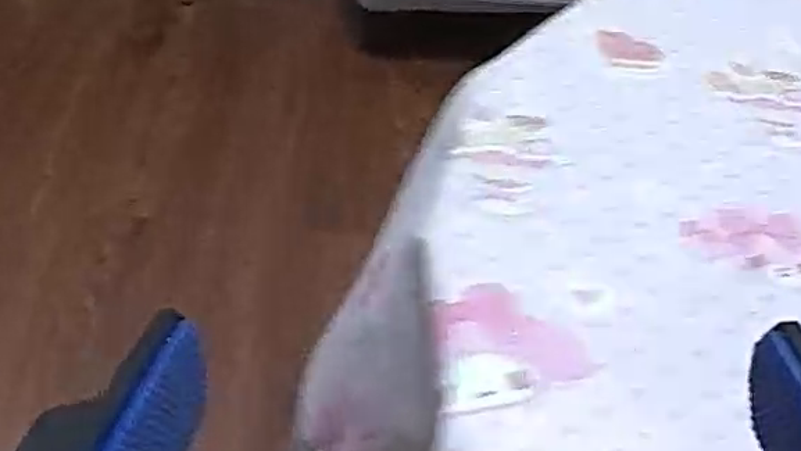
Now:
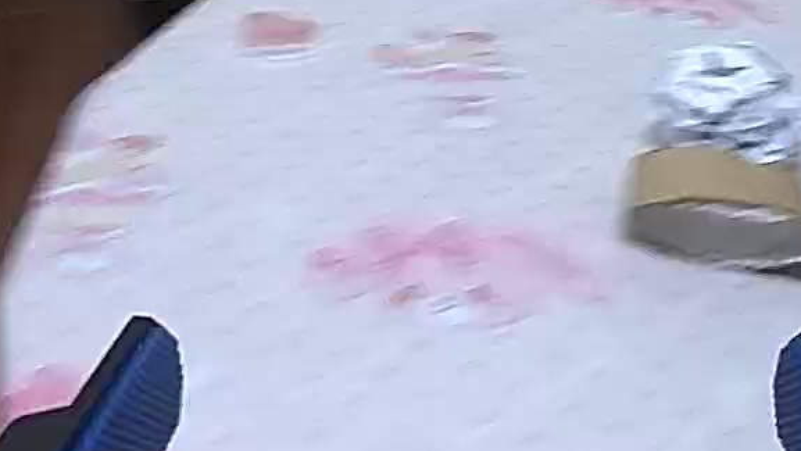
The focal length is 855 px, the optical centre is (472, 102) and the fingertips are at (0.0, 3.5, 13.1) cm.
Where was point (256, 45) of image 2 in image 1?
[612, 57]
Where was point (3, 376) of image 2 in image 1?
[440, 290]
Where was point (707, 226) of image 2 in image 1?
out of view
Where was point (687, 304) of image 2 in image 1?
out of view
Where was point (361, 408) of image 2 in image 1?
[730, 338]
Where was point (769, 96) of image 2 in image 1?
out of view
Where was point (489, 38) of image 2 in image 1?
[793, 78]
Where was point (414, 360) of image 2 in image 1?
[764, 308]
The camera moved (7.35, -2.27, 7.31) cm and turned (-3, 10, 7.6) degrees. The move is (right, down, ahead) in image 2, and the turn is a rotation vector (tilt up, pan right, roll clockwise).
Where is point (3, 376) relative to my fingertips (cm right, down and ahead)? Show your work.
In image 1: (440, 290)
Lens distortion: too large to triangulate
Depth ≈ 19.1 cm
Right of the camera ≈ -12.3 cm
Down from the camera ≈ 7.2 cm
Offset = (right, down, depth) − fingertips = (-12.3, 7.2, 19.1) − (0.0, 3.5, 13.1) = (-12.3, 3.7, 6.0) cm
Would the fingertips close on that exact spot? no
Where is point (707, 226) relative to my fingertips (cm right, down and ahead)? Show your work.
In image 1: out of view, so can't triangulate
Depth ≈ 24.7 cm
Right of the camera ≈ 7.0 cm
Down from the camera ≈ 3.7 cm
Offset = (right, down, depth) − fingertips = (7.0, 3.7, 24.7) − (0.0, 3.5, 13.1) = (7.0, 0.2, 11.6) cm
Would the fingertips close on that exact spot? no
